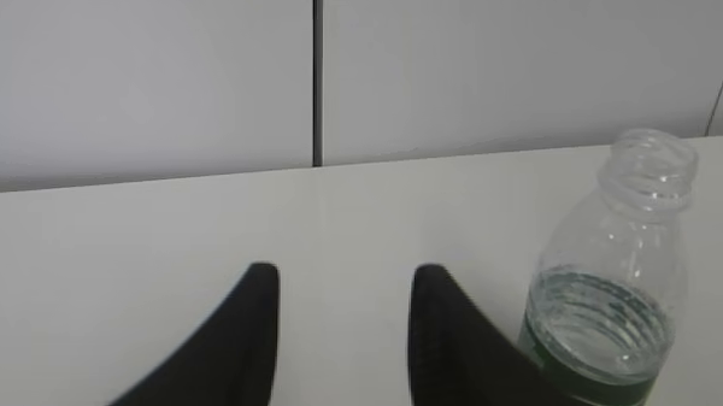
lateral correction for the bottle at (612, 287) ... right
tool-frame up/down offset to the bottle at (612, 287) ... down by 7 centimetres
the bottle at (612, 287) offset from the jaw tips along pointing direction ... 10 centimetres
